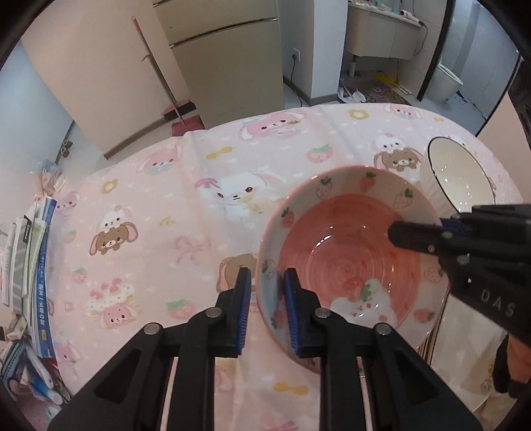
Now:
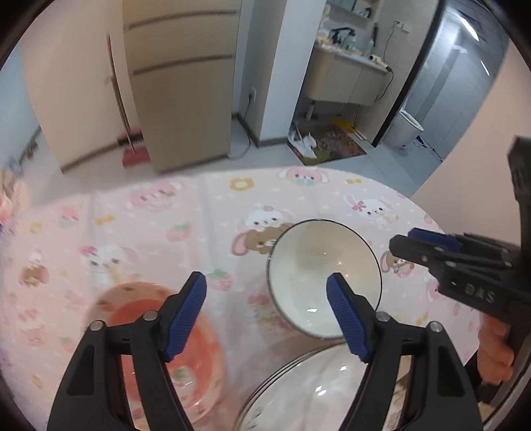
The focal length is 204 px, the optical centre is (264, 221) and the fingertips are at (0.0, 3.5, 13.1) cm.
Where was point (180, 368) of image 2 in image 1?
[367, 283]
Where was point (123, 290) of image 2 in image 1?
[320, 184]
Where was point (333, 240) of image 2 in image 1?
[452, 156]
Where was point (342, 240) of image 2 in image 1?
[458, 156]
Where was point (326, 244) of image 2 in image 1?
[448, 160]
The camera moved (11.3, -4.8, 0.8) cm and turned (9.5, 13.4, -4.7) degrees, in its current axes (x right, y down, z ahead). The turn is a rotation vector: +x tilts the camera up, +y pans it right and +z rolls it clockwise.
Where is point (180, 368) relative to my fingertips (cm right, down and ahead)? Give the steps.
Match in image 1: (367, 283)
Lens distortion: too large to triangulate
Depth ~ 14.4 cm
Right of the camera ~ -8.0 cm
Down from the camera ~ 14.0 cm
From the fingertips = (right, down, depth) - fingertips = (-8.0, 14.0, 14.4) - (0.0, 3.5, 13.1) = (-8.0, 10.5, 1.3) cm
Would the fingertips close on that exact spot? no
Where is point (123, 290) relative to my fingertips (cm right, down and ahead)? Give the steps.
Match in image 1: (320, 184)
Lens distortion: too large to triangulate
Depth ~ 12.2 cm
Right of the camera ~ -10.8 cm
Down from the camera ~ 5.3 cm
From the fingertips = (right, down, depth) - fingertips = (-10.8, 5.3, 12.2) - (0.0, 3.5, 13.1) = (-10.8, 1.8, -0.9) cm
Would the fingertips close on that exact spot? no
